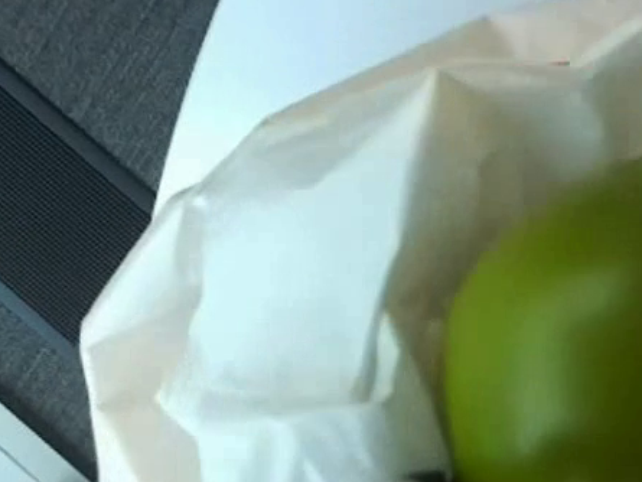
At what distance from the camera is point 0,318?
1422 mm

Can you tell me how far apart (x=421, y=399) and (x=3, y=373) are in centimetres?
136.9

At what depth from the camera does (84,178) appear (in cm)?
135.3

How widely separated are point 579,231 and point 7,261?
1.349 m

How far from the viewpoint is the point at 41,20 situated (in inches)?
52.12

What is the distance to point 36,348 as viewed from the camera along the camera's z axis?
141.3 centimetres

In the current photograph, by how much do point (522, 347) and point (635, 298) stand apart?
0.60 inches

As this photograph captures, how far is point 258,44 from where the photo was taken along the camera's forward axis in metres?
0.415

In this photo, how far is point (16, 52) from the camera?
4.401 feet

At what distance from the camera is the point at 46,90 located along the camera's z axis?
1.340 m

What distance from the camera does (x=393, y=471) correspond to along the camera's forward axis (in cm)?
14.1

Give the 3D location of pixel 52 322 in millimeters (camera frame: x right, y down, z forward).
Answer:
(-336, 106, 1396)

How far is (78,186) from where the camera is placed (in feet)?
4.458

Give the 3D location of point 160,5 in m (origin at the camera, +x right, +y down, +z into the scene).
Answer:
(-0.178, -0.267, 1.274)

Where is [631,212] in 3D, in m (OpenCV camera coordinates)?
(0.038, -0.004, 0.127)
